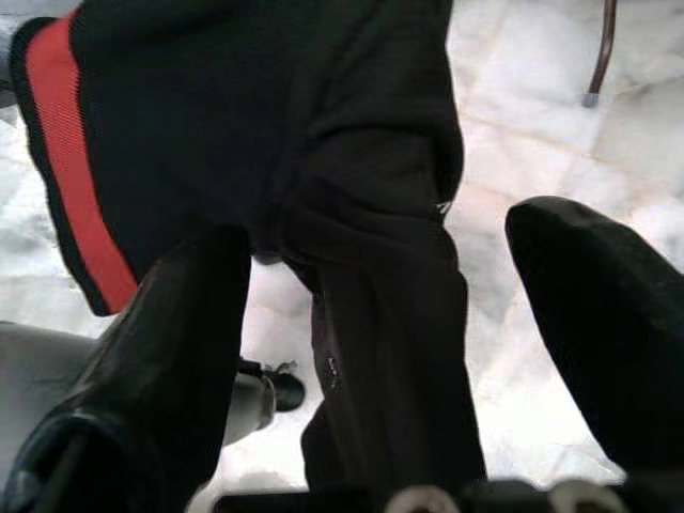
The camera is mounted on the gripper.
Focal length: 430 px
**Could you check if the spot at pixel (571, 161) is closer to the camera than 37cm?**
no

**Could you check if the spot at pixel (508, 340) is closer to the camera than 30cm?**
no

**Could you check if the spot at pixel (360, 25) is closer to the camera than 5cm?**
no

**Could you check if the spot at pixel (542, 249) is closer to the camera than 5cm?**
no

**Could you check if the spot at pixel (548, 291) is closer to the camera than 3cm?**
no

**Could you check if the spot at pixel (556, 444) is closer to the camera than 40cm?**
no

